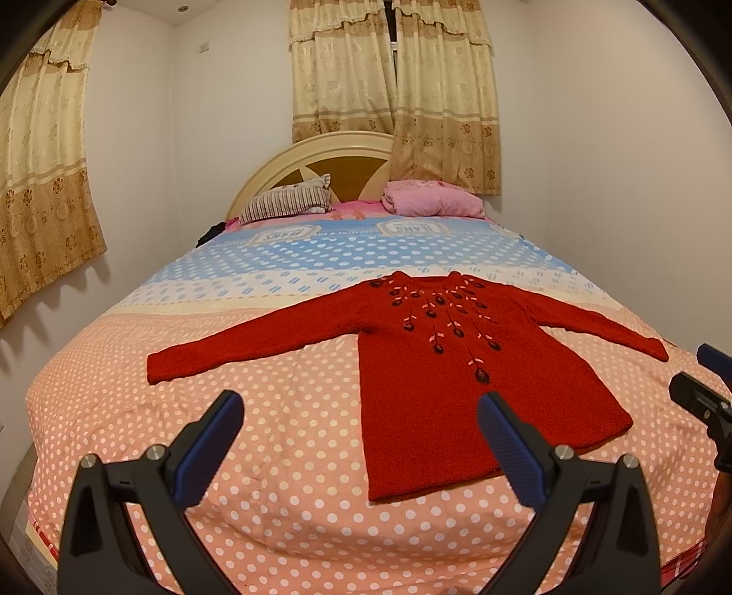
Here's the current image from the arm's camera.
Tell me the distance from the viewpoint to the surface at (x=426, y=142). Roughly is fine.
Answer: Its depth is about 1.6 m.
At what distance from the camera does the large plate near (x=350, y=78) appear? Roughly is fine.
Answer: The camera can't see the large plate from here.
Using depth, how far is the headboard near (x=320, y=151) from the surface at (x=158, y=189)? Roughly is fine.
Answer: It's about 1.3 m.
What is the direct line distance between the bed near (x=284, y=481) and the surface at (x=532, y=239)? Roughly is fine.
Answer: Close to 2.4 m.
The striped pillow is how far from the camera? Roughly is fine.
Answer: 1.6 m or so.
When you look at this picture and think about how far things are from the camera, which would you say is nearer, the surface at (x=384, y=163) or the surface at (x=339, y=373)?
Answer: Pretty sure it's the surface at (x=339, y=373).
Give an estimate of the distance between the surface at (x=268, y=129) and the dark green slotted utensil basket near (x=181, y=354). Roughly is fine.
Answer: I can't see the dark green slotted utensil basket here.
